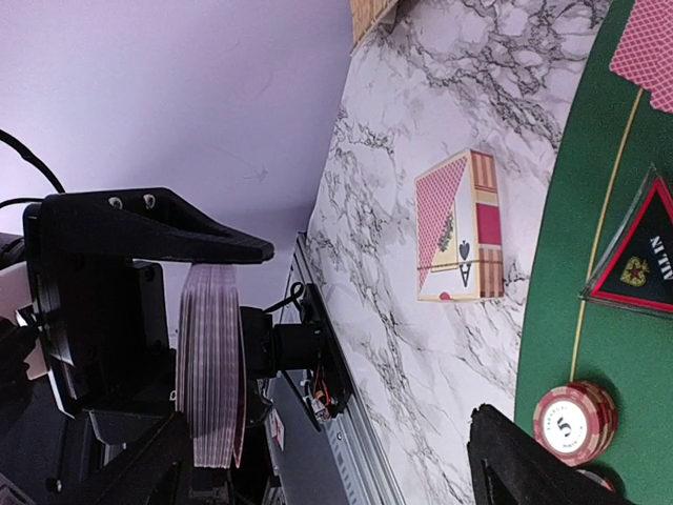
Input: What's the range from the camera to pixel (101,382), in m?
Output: 0.137 meters
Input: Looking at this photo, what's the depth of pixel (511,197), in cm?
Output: 19.4 centimeters
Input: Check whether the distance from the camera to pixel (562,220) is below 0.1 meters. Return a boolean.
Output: false
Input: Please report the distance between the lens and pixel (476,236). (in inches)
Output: 7.7 inches
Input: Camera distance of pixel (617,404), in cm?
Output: 11.5 centimeters
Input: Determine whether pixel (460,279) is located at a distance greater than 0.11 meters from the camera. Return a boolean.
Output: true
